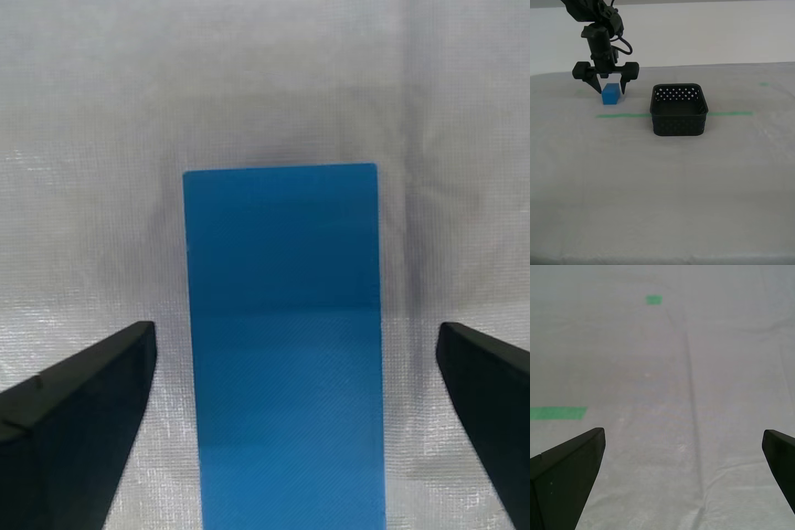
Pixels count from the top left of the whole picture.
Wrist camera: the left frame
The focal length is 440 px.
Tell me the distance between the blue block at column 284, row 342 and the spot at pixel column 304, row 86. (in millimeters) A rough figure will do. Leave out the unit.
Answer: 71
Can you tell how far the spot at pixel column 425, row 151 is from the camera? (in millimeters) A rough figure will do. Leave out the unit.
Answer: 120
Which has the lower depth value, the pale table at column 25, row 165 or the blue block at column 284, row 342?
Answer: blue block
